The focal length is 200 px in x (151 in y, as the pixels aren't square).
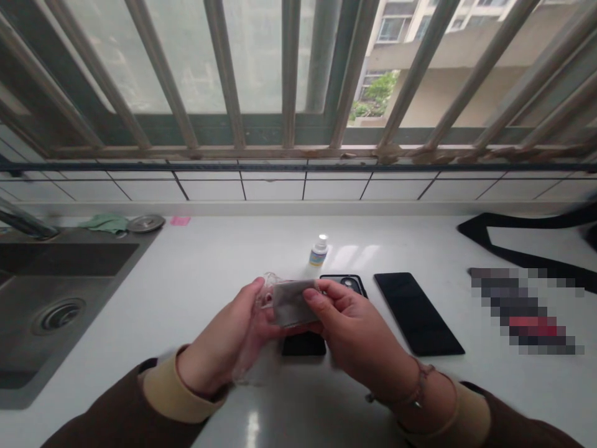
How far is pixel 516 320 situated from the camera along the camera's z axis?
36.5 cm

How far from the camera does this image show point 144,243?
43.2cm

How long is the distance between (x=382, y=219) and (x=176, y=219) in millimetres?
545

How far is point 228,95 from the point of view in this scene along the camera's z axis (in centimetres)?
33.3

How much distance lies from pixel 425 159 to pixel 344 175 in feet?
0.55

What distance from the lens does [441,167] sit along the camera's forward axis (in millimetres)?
474

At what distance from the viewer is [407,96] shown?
14.28 inches

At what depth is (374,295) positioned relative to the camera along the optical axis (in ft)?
1.21

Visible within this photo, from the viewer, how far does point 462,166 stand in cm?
47.8

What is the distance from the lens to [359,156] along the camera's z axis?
1.411 feet

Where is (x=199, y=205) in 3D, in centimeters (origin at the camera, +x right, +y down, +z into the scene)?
(-26.1, -6.6, 50.1)

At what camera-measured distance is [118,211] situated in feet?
1.60

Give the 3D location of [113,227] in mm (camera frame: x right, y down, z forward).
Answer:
(-462, 12, 455)

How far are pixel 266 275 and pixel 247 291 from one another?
43mm

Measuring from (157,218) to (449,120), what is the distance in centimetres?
69.9

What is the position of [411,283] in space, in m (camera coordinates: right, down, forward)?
(0.207, 0.148, 0.391)

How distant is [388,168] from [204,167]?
40.6 centimetres

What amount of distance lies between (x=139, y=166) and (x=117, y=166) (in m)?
0.05
